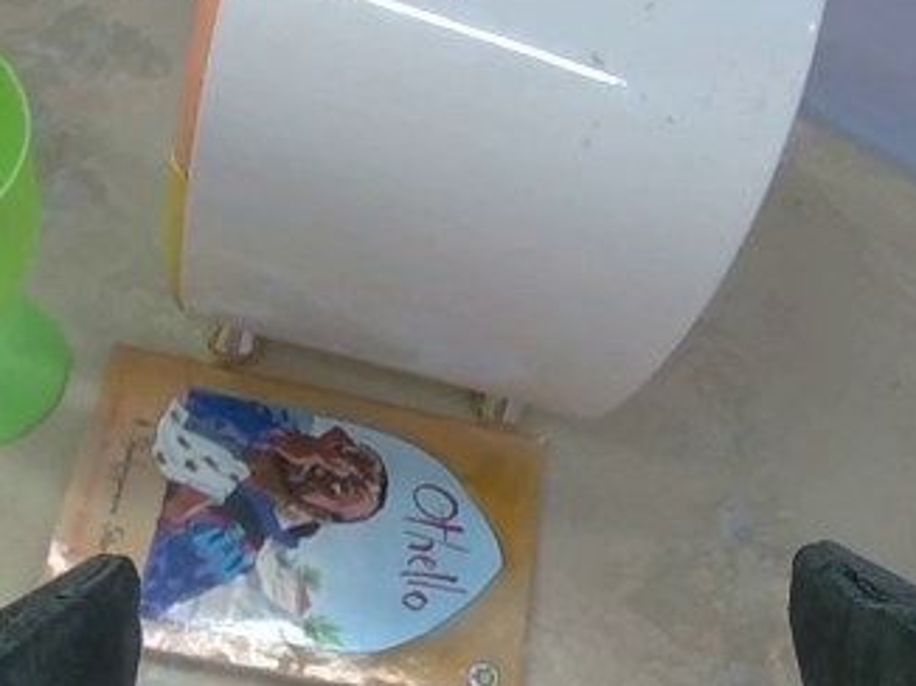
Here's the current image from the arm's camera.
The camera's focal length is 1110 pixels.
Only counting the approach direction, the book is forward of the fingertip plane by 7 inches.
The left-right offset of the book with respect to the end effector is 2 inches left.
